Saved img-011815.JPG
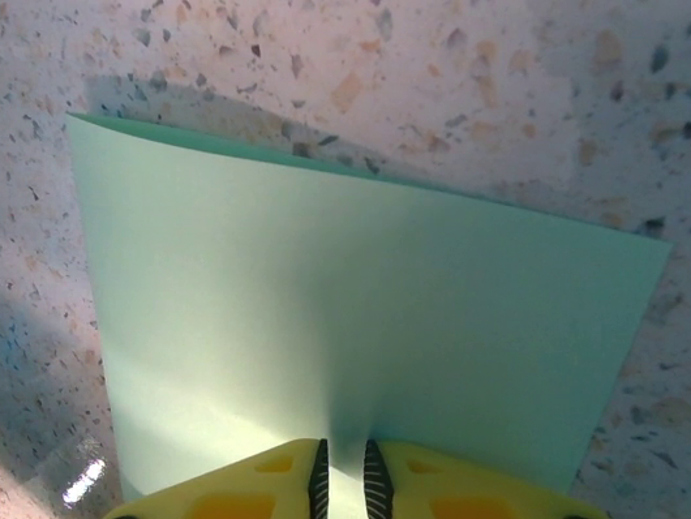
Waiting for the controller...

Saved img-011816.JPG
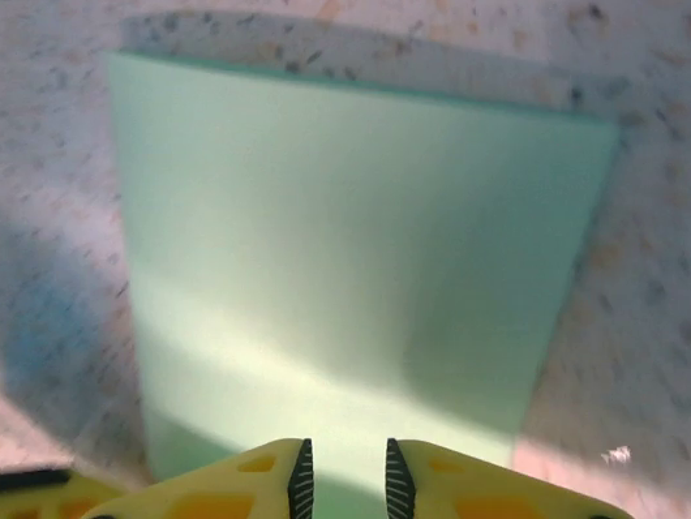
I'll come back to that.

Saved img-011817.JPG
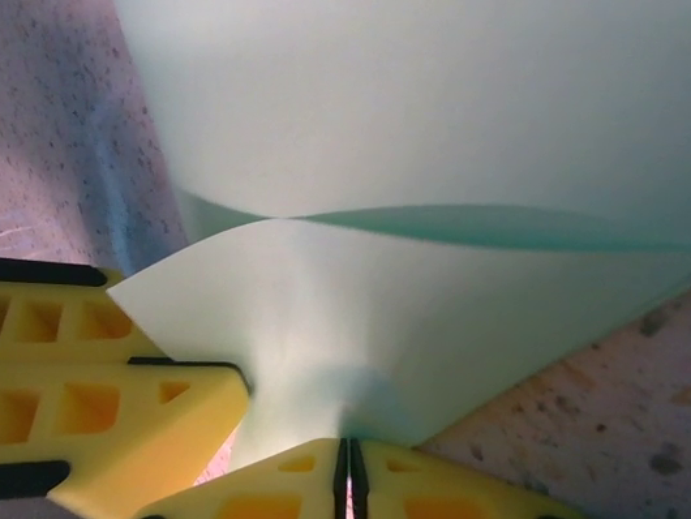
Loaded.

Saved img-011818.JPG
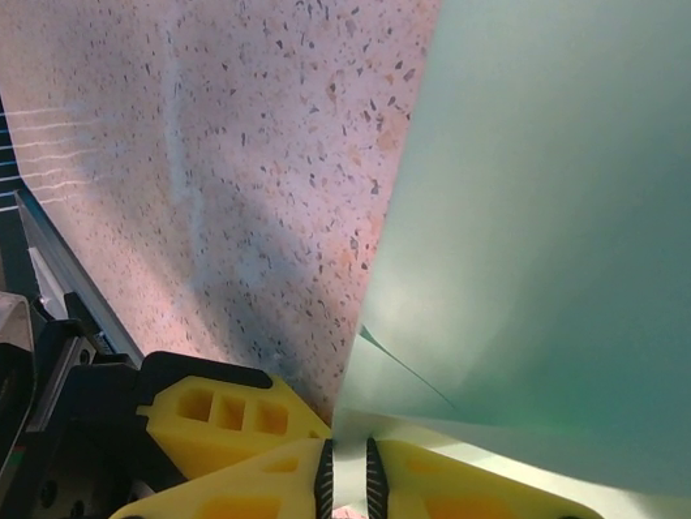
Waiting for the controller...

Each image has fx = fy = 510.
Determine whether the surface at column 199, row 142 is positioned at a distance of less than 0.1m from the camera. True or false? false
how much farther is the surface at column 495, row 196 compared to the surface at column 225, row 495 roughly 0.025m
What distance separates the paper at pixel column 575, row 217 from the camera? roughly 0.082m
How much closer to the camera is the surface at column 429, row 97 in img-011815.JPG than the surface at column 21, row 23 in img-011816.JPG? 0.053m
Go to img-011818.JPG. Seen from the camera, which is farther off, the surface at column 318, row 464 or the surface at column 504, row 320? the surface at column 504, row 320
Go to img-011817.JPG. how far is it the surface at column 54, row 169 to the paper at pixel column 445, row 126 roughly 0.156m
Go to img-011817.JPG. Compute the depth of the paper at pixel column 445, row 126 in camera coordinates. roughly 0.060m
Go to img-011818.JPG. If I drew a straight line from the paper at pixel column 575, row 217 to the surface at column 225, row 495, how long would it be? roughly 0.068m
